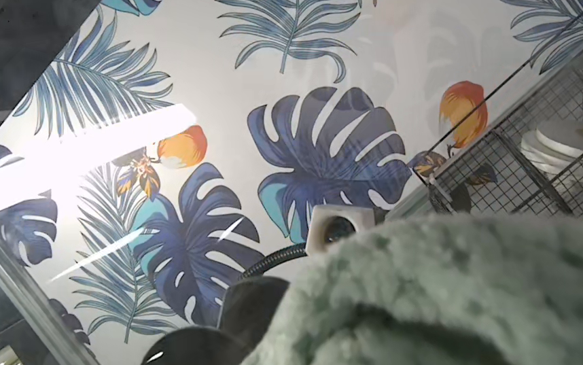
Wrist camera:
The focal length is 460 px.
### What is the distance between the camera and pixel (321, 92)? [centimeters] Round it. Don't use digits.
Sixty-eight centimetres.

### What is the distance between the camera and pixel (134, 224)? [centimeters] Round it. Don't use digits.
Eighty centimetres.

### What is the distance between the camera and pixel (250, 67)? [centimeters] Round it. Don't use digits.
Seventy centimetres.

